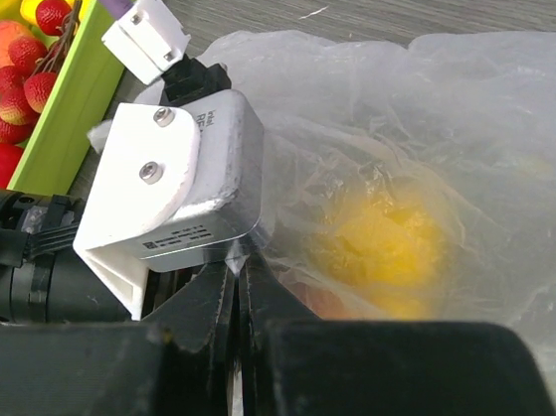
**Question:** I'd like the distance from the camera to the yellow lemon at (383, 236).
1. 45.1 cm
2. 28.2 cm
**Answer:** 2.

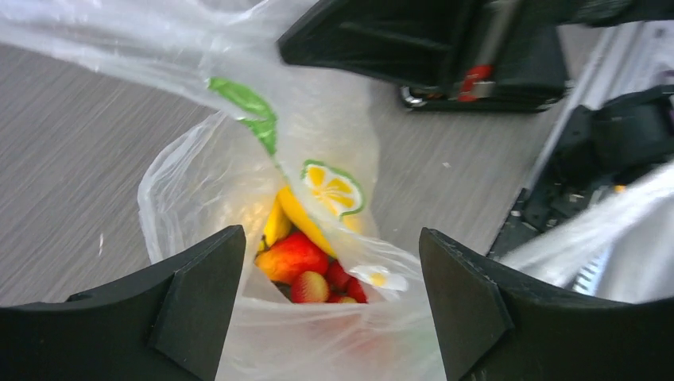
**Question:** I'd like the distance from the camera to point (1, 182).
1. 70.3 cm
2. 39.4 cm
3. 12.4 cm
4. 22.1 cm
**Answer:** 2.

